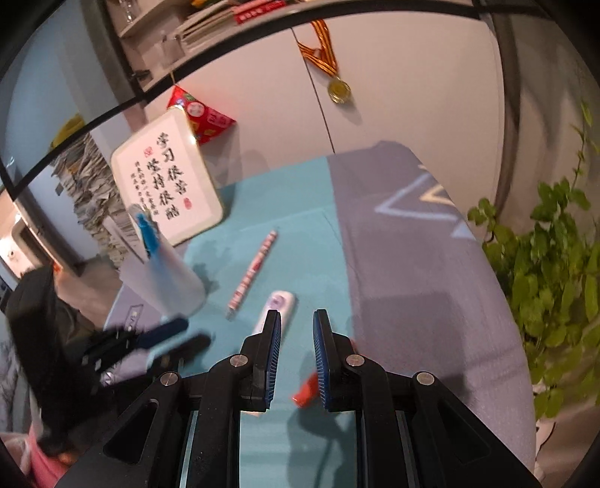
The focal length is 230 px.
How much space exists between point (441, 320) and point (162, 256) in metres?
0.273

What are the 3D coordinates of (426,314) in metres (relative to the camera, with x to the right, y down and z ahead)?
(0.111, 0.050, 0.172)

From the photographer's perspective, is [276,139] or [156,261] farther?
[276,139]

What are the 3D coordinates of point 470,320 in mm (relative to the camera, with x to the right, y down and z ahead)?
(147, 55, 150)

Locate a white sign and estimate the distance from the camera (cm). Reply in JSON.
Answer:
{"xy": [169, 180], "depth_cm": 34.9}

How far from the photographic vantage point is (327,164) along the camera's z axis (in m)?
0.409

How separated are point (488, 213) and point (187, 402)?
1.936 ft

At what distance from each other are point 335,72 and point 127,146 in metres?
0.475

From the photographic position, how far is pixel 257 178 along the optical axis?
46.6 cm

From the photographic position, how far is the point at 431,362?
0.472ft

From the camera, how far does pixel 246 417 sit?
0.518 ft

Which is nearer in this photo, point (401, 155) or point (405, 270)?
point (405, 270)

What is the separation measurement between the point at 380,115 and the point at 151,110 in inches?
26.82

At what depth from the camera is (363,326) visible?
18.7 cm

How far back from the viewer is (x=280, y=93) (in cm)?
47.7

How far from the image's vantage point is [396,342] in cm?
16.7

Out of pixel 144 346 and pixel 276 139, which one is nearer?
pixel 144 346

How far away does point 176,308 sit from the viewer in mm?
242
